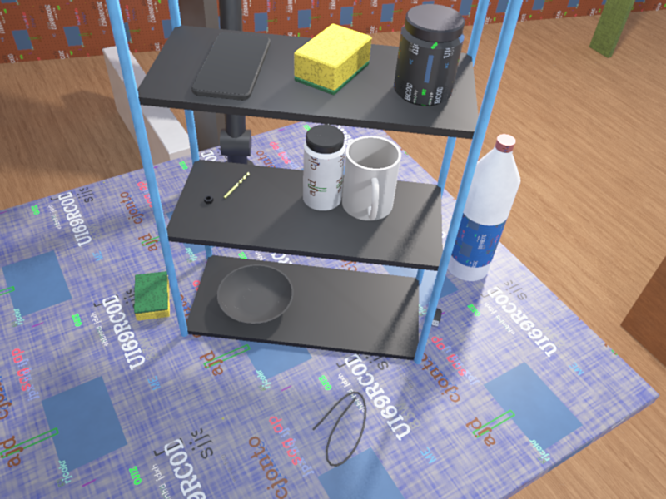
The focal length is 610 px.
Which lies at the greater depth: the bowl at pixel [255, 293] or the jar at pixel [323, 166]?
Answer:
the bowl
I want to know how far the phone at pixel [231, 66] is from the camera.
Answer:
77.5 centimeters
Pixel [214, 17] is it farther from camera than pixel [448, 22]? Reply YES or NO.
Answer:
YES
Estimate how far from the lens pixel [615, 417] is.
Answer:
101.6 centimeters
How far does pixel [319, 128] lie from the point of view of this shot?
Answer:
89.6 centimeters
What is the depth value of pixel [203, 230]?
Answer:
91.8 centimeters
Can you measure the jar at pixel [323, 166] to the phone at pixel [231, 66]?
Answer:
19.7 centimeters
